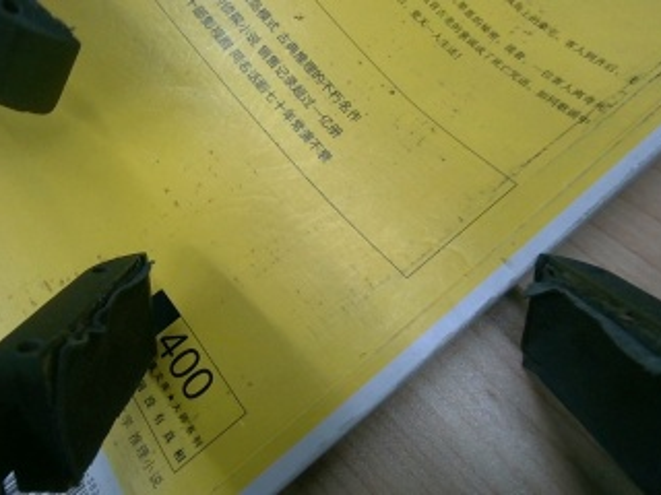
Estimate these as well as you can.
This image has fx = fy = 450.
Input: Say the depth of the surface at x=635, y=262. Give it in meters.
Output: It's 0.109 m away.
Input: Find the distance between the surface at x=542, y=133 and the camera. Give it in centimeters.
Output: 10.7 cm, roughly.
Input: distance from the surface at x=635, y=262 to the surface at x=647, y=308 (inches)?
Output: I'd say 1.9 in.
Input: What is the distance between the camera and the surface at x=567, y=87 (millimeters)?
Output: 116 mm.
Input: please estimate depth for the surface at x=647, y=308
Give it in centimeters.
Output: 6.7 cm, roughly.
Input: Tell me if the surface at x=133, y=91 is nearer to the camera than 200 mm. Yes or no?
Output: yes
